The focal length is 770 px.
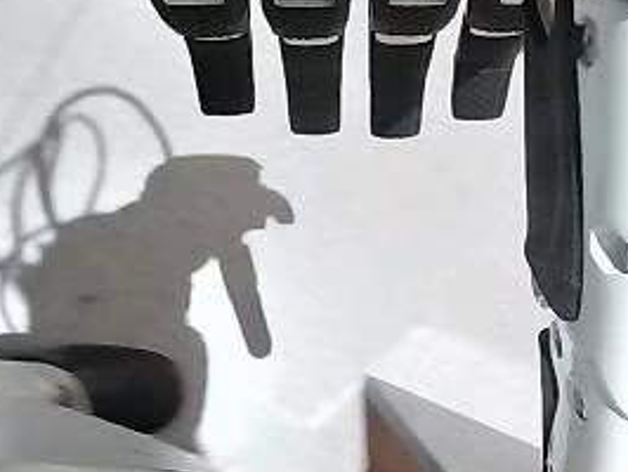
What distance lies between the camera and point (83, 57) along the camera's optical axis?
1.826 ft

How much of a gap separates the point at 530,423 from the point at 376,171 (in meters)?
0.230

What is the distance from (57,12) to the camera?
55.5 cm

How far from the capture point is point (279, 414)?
564mm

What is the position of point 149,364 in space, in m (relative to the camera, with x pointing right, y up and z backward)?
(-0.112, -0.087, -0.539)

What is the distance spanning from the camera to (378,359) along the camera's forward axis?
0.580 m

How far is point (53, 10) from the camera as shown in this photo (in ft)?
1.821

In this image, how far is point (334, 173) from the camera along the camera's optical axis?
1.918 feet

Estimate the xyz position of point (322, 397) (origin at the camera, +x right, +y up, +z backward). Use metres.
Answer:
(0.006, -0.118, -0.570)

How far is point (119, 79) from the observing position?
56.0cm

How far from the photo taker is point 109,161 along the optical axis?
0.554 metres

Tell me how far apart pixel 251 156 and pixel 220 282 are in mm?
96

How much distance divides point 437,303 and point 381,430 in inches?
4.26

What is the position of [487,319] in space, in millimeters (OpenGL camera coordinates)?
(136, -66, -598)

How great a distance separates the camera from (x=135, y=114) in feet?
1.838
